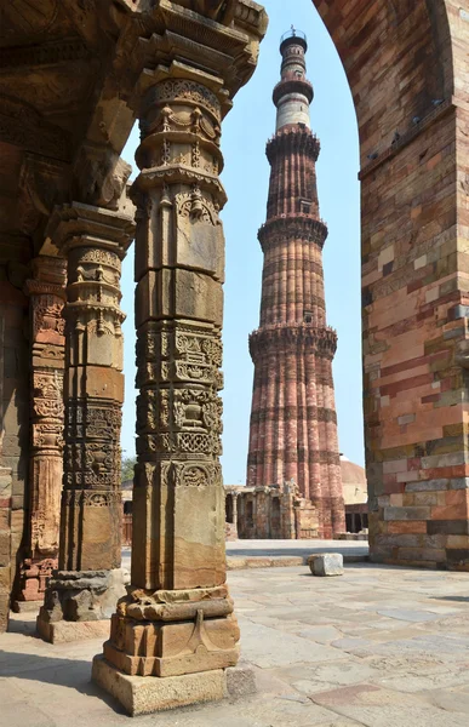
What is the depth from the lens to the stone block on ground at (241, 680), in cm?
304.3
